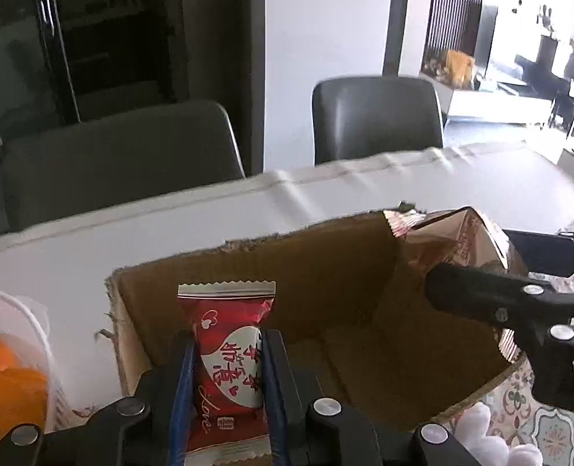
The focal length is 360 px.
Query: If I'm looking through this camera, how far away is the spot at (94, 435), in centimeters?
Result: 5.7 centimeters
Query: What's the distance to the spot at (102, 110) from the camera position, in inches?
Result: 89.1 inches
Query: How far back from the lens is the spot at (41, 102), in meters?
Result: 1.025 meters
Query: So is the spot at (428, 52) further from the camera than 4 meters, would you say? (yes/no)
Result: no
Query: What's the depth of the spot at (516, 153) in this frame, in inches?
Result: 30.0 inches
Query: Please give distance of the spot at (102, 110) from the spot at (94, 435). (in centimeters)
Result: 274.0 centimeters
